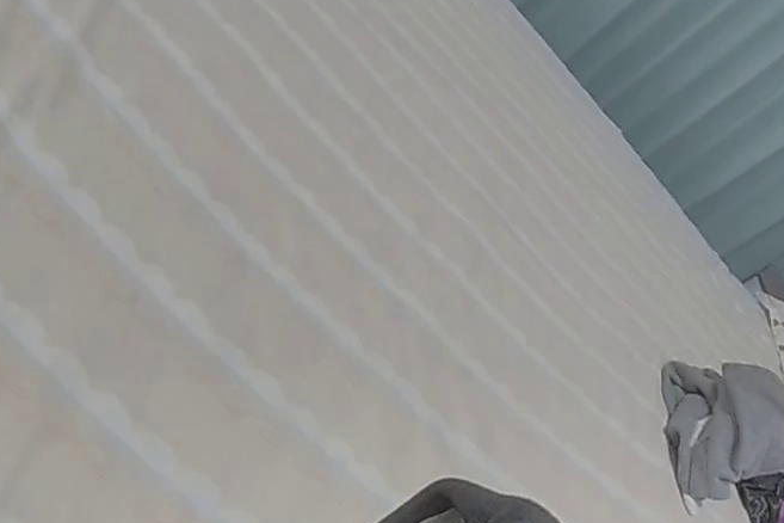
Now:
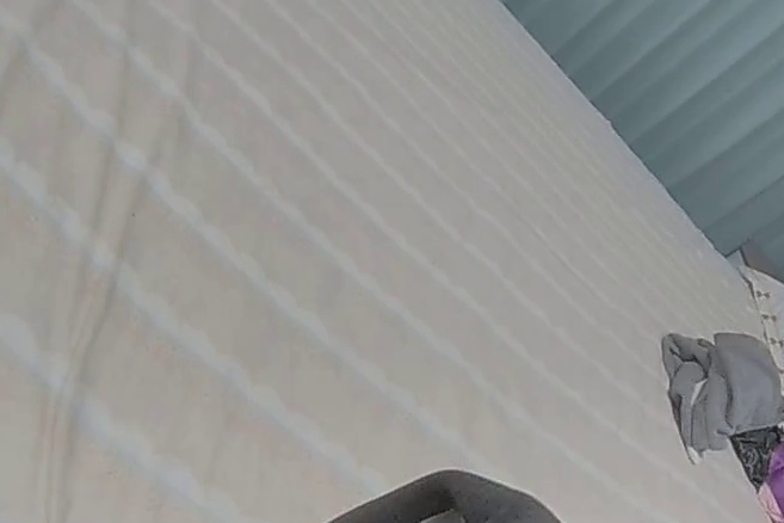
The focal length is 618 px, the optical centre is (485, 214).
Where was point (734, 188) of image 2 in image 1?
[755, 212]
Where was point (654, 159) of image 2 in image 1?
[669, 175]
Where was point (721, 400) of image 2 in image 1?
[726, 441]
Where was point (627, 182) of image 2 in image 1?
[635, 193]
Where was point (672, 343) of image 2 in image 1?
[674, 372]
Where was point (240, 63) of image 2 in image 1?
[164, 15]
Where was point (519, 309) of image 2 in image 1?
[484, 322]
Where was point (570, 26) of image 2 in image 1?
[585, 31]
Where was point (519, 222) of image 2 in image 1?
[497, 223]
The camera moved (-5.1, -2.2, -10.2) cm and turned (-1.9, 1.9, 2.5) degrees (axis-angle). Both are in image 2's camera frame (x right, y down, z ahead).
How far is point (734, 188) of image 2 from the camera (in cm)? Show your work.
Same point in image 1: (755, 212)
Lens distortion: too large to triangulate
Depth ~ 190.8 cm
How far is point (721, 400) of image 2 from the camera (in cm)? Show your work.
Same point in image 1: (726, 441)
Lens distortion: too large to triangulate
Depth ~ 77.0 cm
